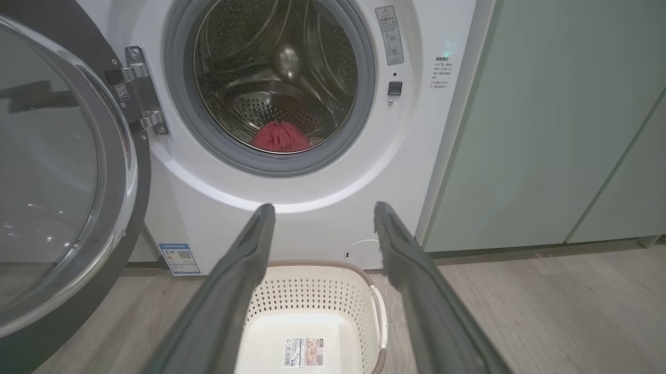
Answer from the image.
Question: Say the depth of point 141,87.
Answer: roughly 0.368 m

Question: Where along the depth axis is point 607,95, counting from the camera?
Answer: roughly 0.445 m

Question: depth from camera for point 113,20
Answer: roughly 0.327 m

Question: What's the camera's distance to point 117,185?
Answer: roughly 0.313 m

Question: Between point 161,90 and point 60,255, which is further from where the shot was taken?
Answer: point 161,90

